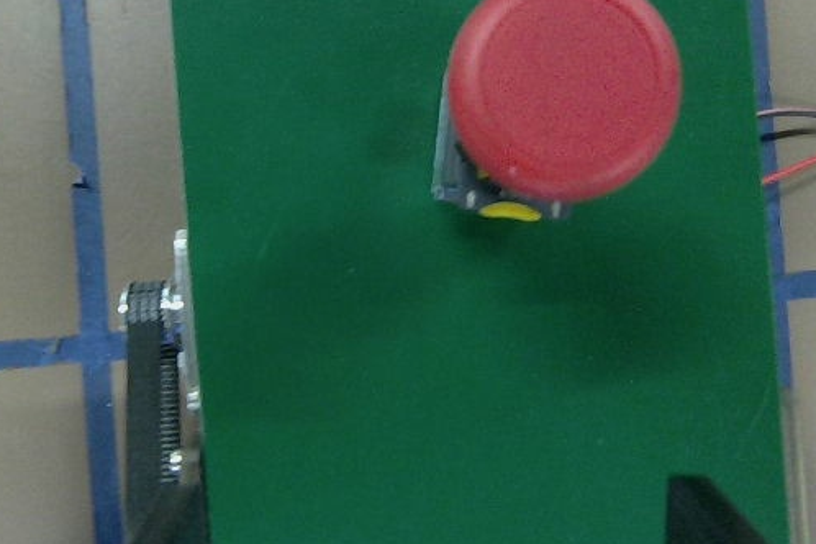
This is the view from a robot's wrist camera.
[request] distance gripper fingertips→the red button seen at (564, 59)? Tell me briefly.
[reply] 0.093 m from the fingertips.
